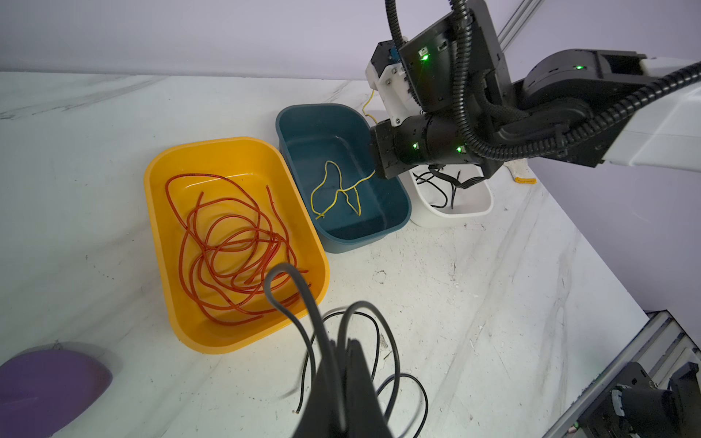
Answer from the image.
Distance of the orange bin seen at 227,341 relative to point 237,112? 36.9 cm
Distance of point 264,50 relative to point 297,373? 54.9 cm
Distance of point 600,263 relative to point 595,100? 59.3 cm
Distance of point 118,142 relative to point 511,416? 66.6 cm
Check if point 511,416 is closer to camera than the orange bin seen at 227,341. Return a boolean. false
